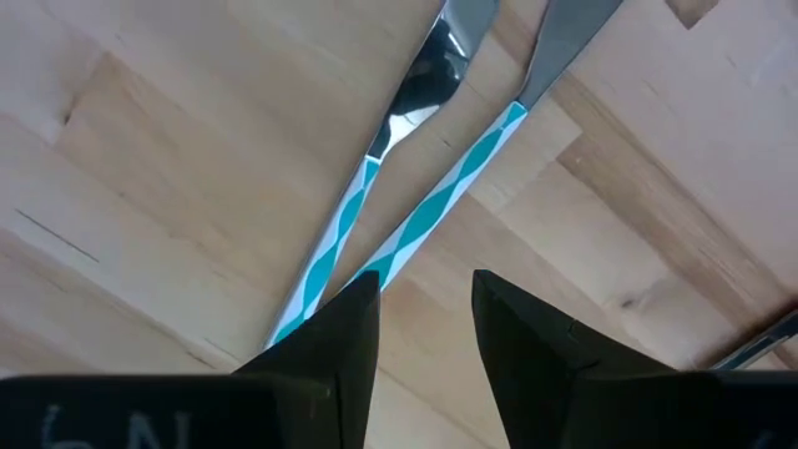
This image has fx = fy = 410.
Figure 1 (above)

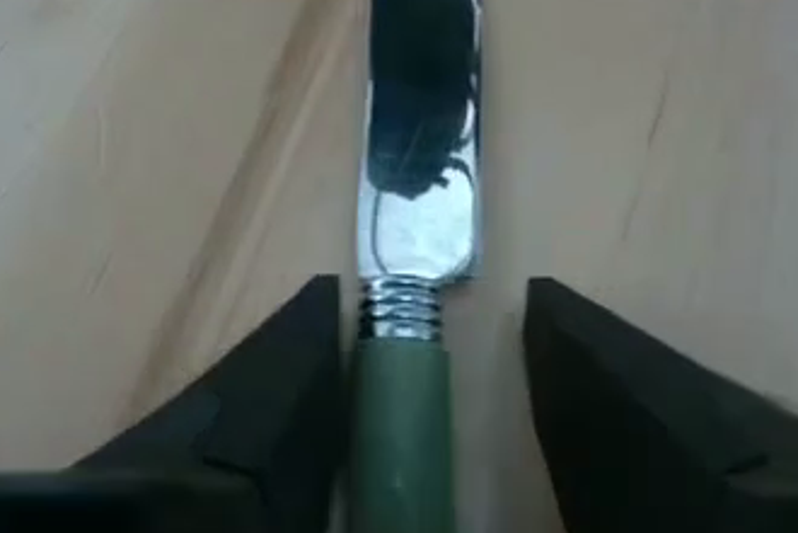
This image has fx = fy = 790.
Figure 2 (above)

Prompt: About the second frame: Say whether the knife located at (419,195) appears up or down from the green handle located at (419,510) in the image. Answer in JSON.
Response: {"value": "up"}

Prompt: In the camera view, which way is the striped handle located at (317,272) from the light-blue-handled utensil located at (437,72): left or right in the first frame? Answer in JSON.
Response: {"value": "left"}

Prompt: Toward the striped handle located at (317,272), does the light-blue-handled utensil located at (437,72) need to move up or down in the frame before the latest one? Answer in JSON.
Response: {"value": "down"}

